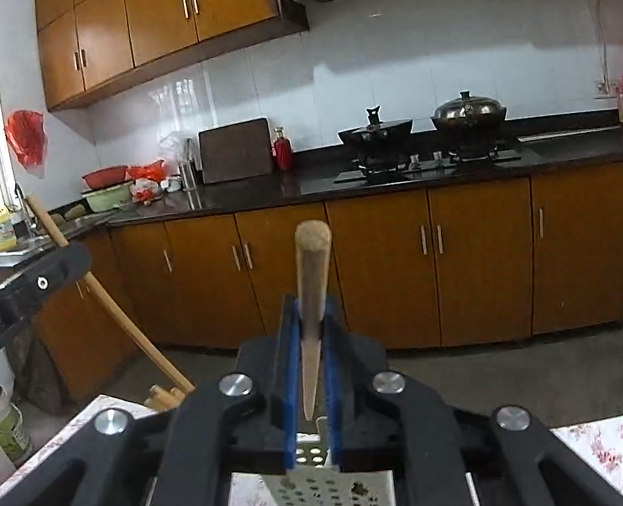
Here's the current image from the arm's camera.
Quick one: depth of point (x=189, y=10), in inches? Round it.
The camera is 60 in from point (x=189, y=10).
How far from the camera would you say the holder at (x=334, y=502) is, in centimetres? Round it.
It's 34 cm away.
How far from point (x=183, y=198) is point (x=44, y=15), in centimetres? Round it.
Straight line: 153 cm.
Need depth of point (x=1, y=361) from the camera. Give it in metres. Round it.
Close to 1.64 m.
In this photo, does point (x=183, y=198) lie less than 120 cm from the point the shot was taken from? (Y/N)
N
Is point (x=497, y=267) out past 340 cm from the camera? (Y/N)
N
